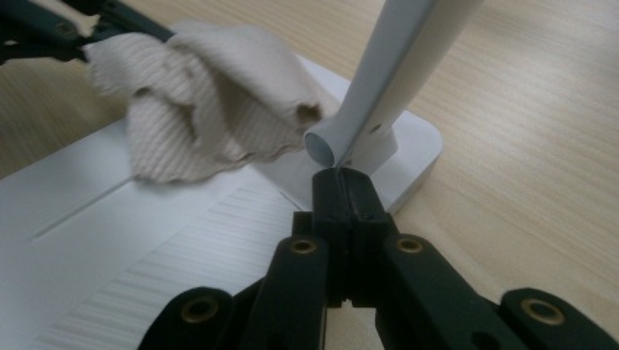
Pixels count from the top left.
What distance separates pixel x=456, y=258 from the camera? Give it in meters. Leave out the unit.

0.125

distance camera pixel x=73, y=98
Give it in meters. Leave out the unit.

0.179

Answer this for the image: the stem at x=380, y=88 closer to the camera than pixel x=240, y=161?

yes

